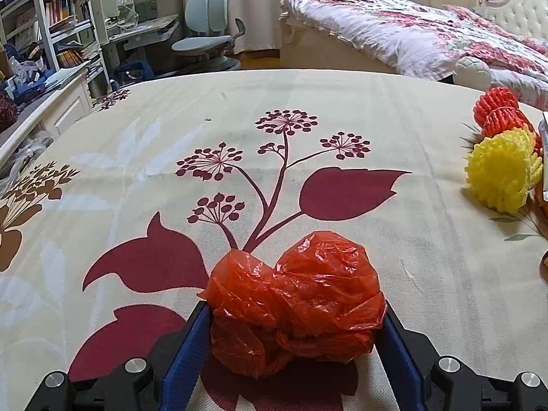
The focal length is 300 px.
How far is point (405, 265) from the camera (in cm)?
15.1
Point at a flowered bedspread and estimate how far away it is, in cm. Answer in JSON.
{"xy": [423, 41], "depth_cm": 58.8}
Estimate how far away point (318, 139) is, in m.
0.237
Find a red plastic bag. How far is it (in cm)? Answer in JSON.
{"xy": [321, 304], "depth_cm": 9.5}
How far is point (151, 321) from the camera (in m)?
0.132
